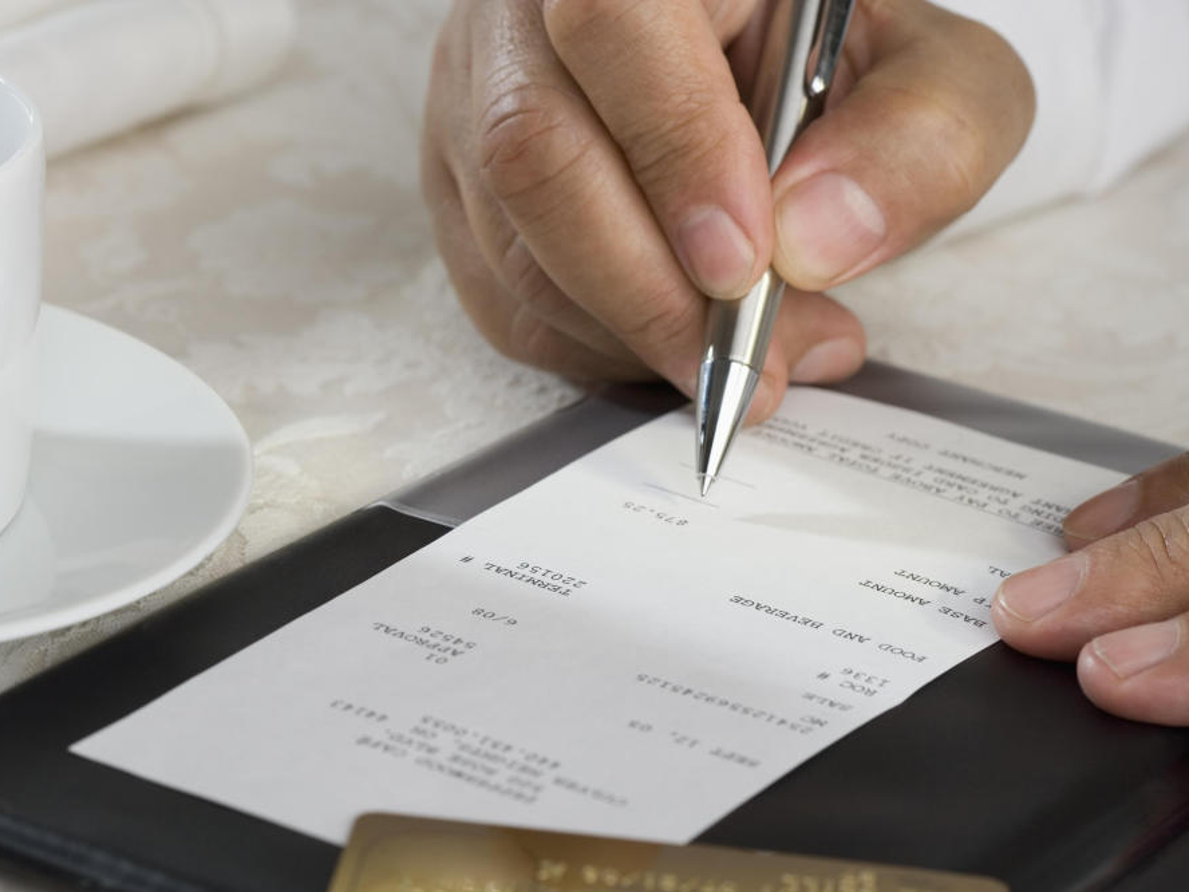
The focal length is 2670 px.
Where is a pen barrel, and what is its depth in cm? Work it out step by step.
Location: (745, 323)
Edges: (704, 363), (779, 277)
Apparent span = sqrt((779 - 704)**2 + (363 - 277)**2) = 114 px
Real span ~ 1.8 cm
Depth = focal length * real span / apparent span = 2670 * 1.8 / 114 = 42.2 cm
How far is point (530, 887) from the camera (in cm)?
30.9
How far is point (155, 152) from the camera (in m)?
0.532
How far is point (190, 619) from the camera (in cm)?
35.9
